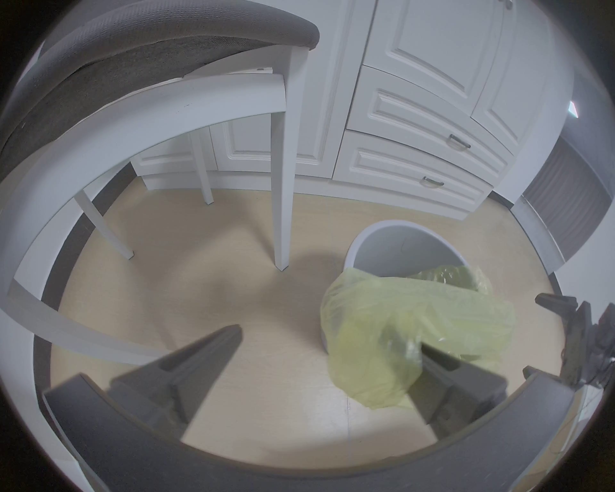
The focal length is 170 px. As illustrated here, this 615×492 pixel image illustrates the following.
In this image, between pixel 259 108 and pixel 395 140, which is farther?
pixel 395 140

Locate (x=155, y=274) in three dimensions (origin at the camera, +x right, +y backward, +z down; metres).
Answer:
(-0.420, -0.355, 0.077)

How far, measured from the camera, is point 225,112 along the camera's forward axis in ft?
0.330

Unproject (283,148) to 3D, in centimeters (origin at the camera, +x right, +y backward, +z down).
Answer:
(-2.8, -17.8, -11.6)

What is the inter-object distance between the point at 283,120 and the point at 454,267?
0.316 metres

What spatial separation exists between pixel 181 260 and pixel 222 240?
0.433 feet

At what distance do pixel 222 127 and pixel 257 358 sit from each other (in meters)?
0.605

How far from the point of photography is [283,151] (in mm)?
181

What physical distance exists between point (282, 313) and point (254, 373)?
141 millimetres

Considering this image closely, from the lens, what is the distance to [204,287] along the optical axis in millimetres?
363

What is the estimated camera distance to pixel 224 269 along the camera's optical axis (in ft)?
1.311

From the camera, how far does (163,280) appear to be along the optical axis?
0.351m

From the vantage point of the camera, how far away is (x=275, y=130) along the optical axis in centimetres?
16.7

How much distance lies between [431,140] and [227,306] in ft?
2.481

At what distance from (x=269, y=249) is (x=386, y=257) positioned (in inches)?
11.91

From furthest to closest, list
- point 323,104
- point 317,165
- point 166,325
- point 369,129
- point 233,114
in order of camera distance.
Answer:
point 317,165 → point 369,129 → point 323,104 → point 166,325 → point 233,114

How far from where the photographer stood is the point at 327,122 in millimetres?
398

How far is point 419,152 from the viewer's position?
443 millimetres

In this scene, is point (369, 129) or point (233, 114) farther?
point (369, 129)

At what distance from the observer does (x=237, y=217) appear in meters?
0.508

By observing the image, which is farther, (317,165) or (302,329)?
(317,165)

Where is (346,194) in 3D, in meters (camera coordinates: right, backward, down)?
(0.152, -0.617, -0.201)

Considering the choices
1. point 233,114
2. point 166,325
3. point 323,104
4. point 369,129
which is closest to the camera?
point 233,114
